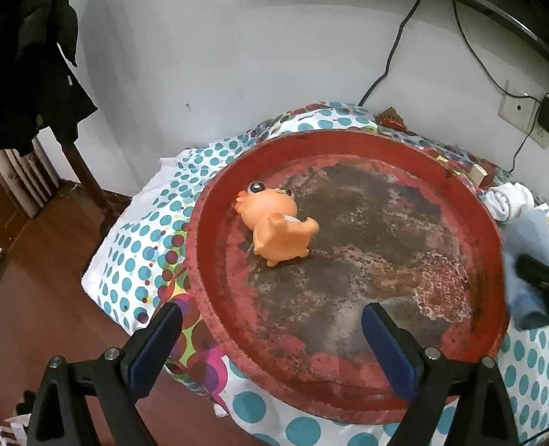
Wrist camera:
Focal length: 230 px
So how far is the spot at pixel x=319, y=151 from the spot at pixel x=206, y=229?
[A] 7.8 inches
[B] 13.9 inches
[A] 7.8 inches
Please give distance of the spot at pixel x=283, y=103 from the spot at pixel x=286, y=109.
0.7 inches
what depth is the spot at pixel x=266, y=143 at
[A] 10.9 inches
[B] 22.5 inches
[A] 10.9 inches
How far is the spot at pixel x=428, y=261 from the spot at pixel x=463, y=290?
[A] 1.3 inches
[B] 2.0 inches
[B] 2.0 inches
How far off is the spot at pixel x=283, y=103 from whoever took this picture?
[A] 8.6 inches
[B] 18.7 inches
[C] 40.6 inches
[D] 4.0 inches
[B] 18.7 inches
Which of these two is further from the camera: the spot at pixel x=286, y=109, the spot at pixel x=428, y=261?
[A] the spot at pixel x=428, y=261
[B] the spot at pixel x=286, y=109
[B] the spot at pixel x=286, y=109
